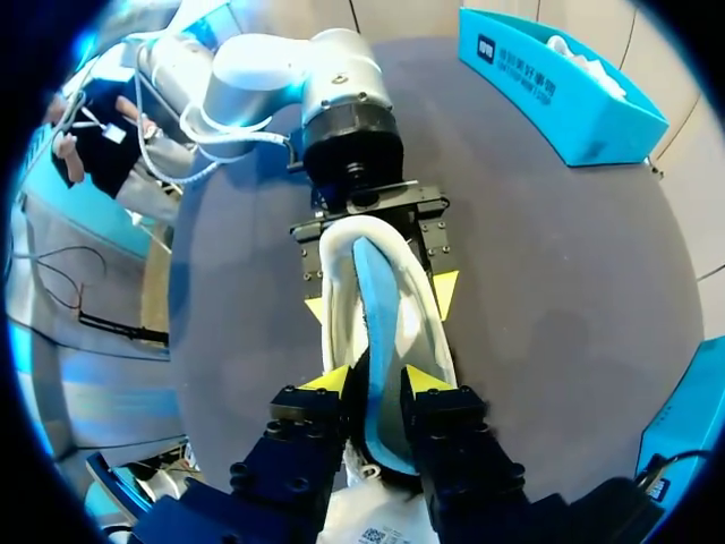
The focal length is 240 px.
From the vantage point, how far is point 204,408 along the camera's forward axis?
0.717 ft

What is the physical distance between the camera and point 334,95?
0.540 ft

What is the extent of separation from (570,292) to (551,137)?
233mm

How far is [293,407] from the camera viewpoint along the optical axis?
7.5cm

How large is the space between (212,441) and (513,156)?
550mm

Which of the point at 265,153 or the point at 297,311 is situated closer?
the point at 297,311

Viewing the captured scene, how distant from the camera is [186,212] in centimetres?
32.0

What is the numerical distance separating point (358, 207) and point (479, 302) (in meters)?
0.137

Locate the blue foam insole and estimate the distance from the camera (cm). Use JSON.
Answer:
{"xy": [365, 271], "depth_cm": 9.9}

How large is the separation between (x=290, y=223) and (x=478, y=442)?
0.274 metres

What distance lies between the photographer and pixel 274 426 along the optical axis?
0.227 ft

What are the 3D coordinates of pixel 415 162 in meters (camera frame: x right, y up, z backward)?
(0.044, 0.140, -0.261)

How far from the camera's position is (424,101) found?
0.296 metres

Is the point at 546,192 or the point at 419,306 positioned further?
the point at 546,192

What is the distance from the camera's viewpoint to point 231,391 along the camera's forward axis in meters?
0.220

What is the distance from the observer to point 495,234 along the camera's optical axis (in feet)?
0.731

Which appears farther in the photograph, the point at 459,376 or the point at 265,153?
the point at 265,153

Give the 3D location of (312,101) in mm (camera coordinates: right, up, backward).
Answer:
(-63, 169, -175)
